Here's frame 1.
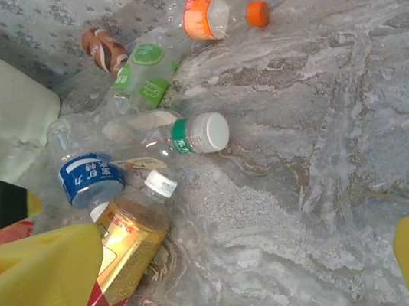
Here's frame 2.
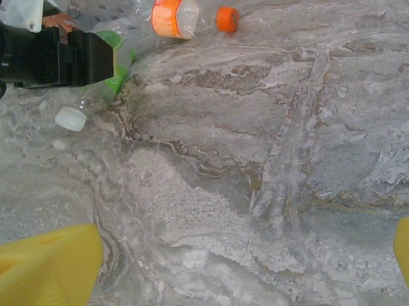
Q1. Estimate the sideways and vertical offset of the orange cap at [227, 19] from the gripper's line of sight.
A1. left 2.1 cm, up 3.0 cm

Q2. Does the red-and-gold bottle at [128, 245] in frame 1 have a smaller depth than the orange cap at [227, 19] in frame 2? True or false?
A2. true

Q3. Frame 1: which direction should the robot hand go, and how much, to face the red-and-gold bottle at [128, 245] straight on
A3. left 10.6 cm, down 14.3 cm

